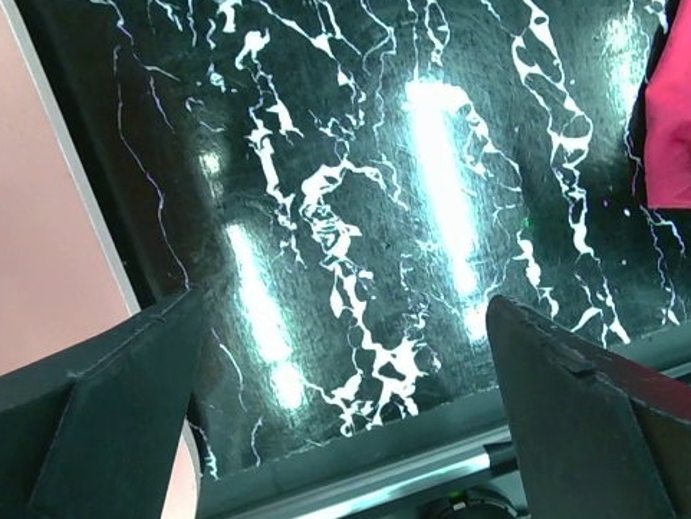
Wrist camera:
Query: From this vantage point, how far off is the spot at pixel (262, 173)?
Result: About 29.4 cm.
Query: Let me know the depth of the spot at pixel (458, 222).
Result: About 31.3 cm.
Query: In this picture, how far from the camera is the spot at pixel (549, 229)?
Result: About 32.0 cm.
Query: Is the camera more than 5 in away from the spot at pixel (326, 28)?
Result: Yes.
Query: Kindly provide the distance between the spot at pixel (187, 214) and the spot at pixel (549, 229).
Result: About 20.2 cm.
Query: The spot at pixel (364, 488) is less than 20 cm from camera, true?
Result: No.
